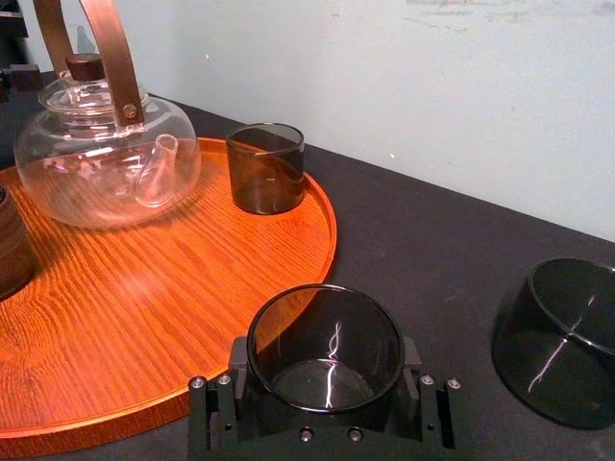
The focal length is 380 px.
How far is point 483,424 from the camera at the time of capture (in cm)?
18.9

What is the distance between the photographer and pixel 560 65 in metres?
0.300

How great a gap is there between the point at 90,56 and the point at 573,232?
42.7 cm

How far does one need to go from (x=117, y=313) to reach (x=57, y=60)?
0.238 m

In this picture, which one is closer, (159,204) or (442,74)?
(159,204)

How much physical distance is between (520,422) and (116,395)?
20.7 cm

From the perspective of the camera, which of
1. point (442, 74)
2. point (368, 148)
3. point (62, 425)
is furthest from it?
point (368, 148)

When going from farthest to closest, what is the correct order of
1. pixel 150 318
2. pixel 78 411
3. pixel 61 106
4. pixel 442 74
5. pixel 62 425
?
pixel 442 74, pixel 61 106, pixel 150 318, pixel 78 411, pixel 62 425

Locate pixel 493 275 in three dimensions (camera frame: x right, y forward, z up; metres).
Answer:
(0.138, 0.284, -0.029)

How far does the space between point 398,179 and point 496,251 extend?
5.43 inches

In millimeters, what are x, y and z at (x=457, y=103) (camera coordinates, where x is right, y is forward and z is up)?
(142, 360, 128)

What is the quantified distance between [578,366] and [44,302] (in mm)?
305

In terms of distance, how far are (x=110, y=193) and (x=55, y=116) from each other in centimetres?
7.2

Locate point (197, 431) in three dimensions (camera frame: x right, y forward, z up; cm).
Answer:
(-4.1, 13.6, -7.1)

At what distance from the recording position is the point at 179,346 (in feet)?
0.723

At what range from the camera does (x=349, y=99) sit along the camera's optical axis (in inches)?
16.88

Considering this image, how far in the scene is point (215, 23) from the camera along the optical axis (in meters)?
0.497

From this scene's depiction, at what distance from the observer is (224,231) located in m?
0.316

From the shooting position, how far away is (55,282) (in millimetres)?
261

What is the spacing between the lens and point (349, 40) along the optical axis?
397 millimetres

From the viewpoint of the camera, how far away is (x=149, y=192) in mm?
293

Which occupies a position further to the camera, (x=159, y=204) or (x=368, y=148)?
(x=368, y=148)

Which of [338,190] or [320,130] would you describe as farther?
[320,130]
